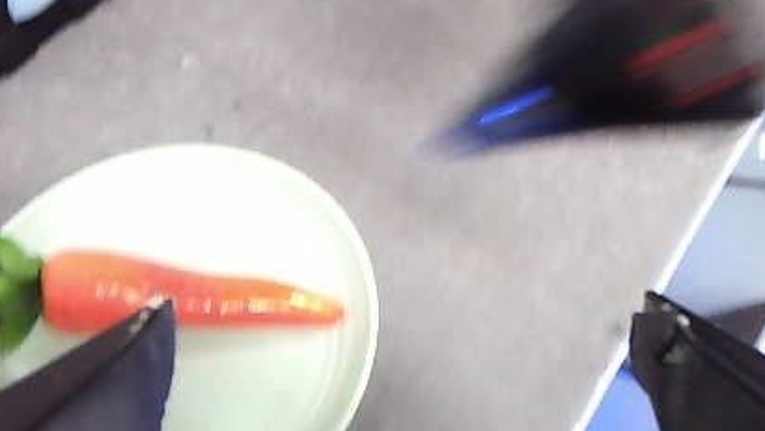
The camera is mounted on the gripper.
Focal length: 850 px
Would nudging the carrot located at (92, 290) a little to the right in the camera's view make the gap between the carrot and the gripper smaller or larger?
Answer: smaller
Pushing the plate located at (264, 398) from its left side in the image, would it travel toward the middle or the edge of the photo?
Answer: the middle
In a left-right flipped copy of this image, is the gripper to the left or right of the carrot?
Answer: left
